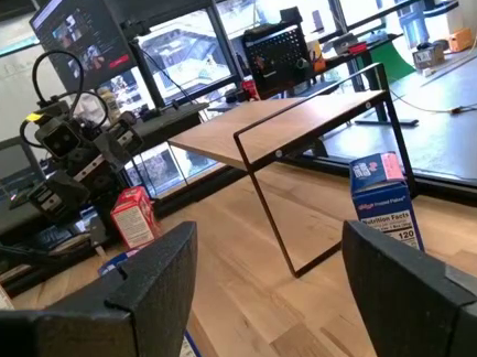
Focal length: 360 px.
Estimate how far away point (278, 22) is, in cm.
232.4
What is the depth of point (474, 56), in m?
4.351
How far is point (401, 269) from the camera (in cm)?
7.3
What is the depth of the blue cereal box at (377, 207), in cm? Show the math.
Actual size ≈ 4.0 cm
Edges: (357, 213), (410, 199)
Size in pixels = √((410 − 357)² + (213 − 199)²) = 55 px
Distance from the camera = focal length × actual size ÷ size in pixels = 360 × 4.0 ÷ 55 = 26.2 cm
